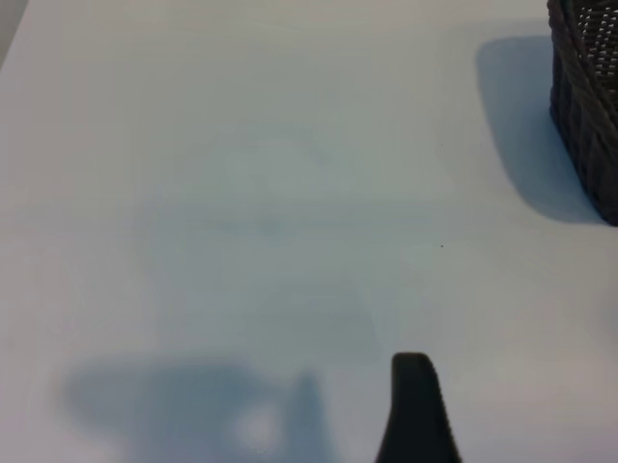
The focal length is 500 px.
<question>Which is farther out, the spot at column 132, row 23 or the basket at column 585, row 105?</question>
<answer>the spot at column 132, row 23</answer>
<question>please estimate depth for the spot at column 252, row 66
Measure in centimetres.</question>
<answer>approximately 52.7 centimetres</answer>
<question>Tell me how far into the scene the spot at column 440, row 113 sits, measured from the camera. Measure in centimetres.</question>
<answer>approximately 49.2 centimetres</answer>
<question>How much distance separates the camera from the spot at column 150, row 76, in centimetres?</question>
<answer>approximately 51.4 centimetres</answer>
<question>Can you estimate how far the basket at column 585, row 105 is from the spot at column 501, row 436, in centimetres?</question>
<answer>approximately 22.9 centimetres</answer>
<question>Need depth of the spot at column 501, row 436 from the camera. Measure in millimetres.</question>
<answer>approximately 309 millimetres</answer>
